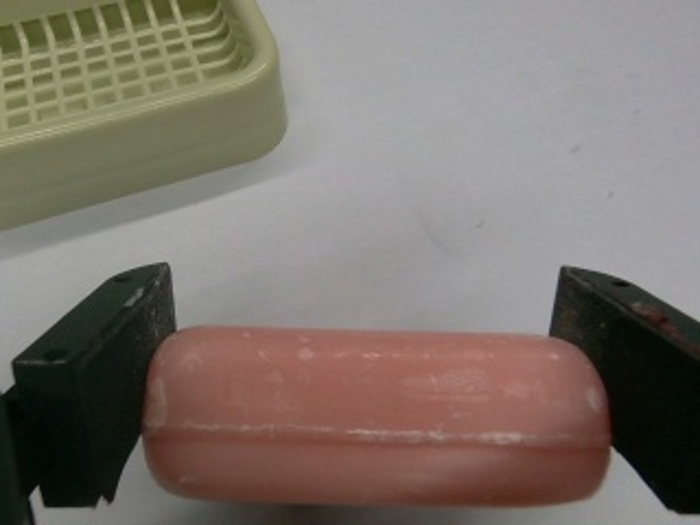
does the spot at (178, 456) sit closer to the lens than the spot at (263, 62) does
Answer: Yes
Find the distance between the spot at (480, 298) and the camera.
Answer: 6.1 inches
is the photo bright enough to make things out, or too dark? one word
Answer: bright
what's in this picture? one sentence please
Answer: a gripper with two dark jaws is holding a pink bar that looks like soap over a white surface, with part of a pale green tray with a grid inside at the top left.
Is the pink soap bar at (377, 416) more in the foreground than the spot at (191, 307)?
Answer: Yes
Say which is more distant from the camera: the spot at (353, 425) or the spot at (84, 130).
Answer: The spot at (84, 130)
